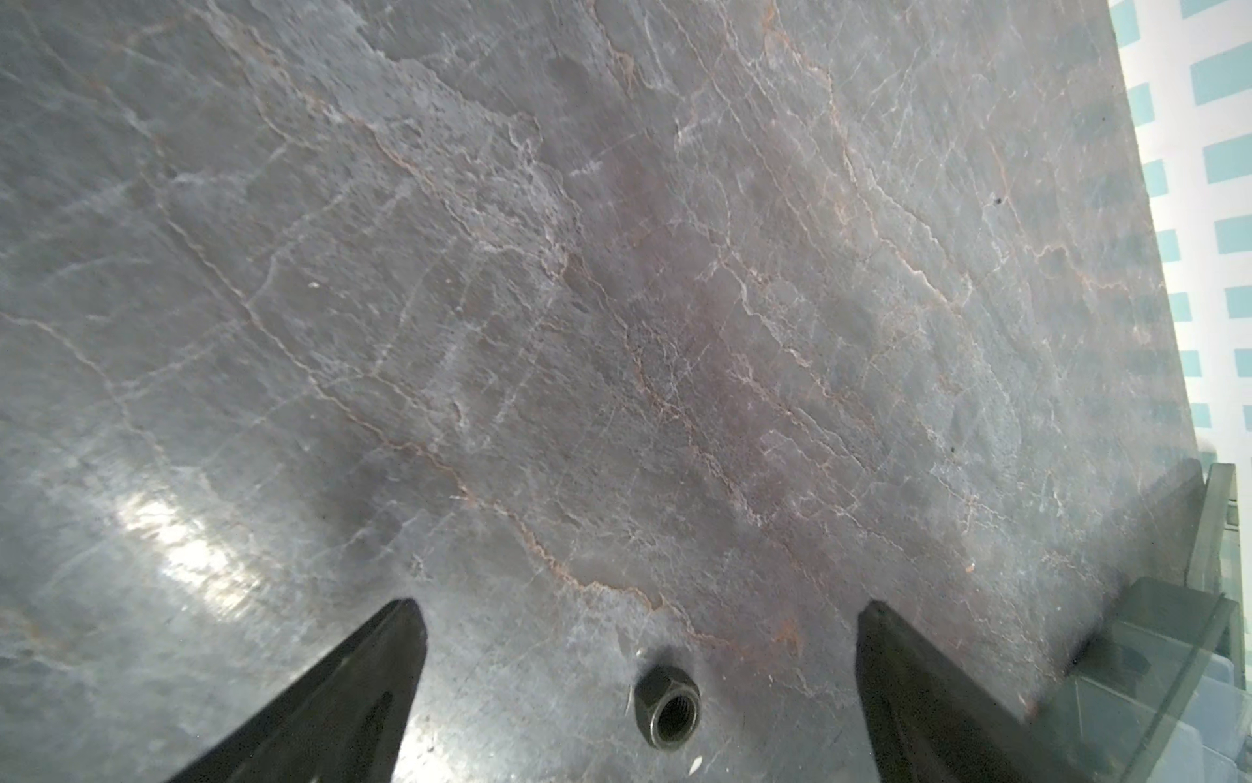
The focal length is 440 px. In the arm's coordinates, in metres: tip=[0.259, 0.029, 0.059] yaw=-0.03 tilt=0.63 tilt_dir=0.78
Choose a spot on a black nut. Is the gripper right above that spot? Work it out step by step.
Black nut: pixel (667, 694)
Spot straight below the gripper: (555, 544)
Offset right in the image ≈ 0.036 m
Offset up in the image ≈ -0.050 m
Image right, in the arm's axes = (cos(yaw), sin(yaw)) = (cos(-0.03), sin(-0.03)) = (1.000, -0.030)
Image up, in the arm's axes = (-sin(yaw), cos(yaw)) = (0.030, 1.000)
Move = offset right × image right + offset up × image up = 0.036 × (1.000, -0.030) + (-0.050) × (0.030, 1.000) = (0.034, -0.051) m
New position = tip + move = (0.259, 0.029) + (0.034, -0.051) = (0.293, -0.022) m
Distance to move = √(0.034² + (-0.051)²) = 0.061 m
Lined up (within 0.02 m)? 0.061 ≥ 0.02, so no
